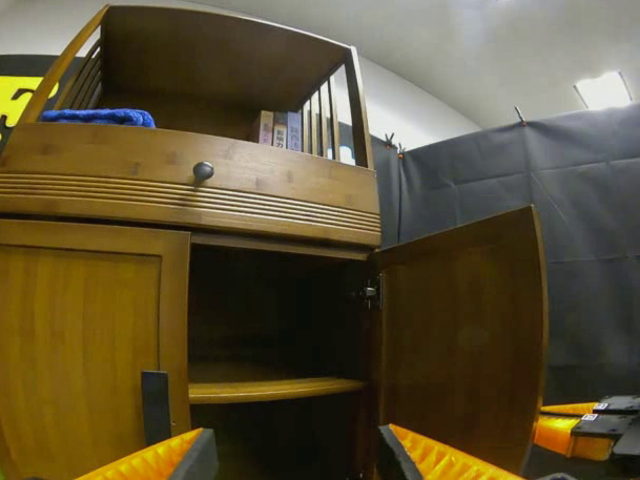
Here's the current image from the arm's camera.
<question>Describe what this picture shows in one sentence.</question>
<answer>A gripper with orange fingers faces a wooden cabinet whose right door is open, with a blue cloth and a few small boxes or books on its upper shelf and dark sheeting hung behind it.</answer>
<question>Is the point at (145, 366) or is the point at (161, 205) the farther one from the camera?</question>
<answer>the point at (161, 205)</answer>
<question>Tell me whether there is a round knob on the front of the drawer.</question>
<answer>Yes, there is.</answer>
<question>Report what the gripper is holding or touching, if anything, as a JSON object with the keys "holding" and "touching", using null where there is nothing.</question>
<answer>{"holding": null, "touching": null}</answer>
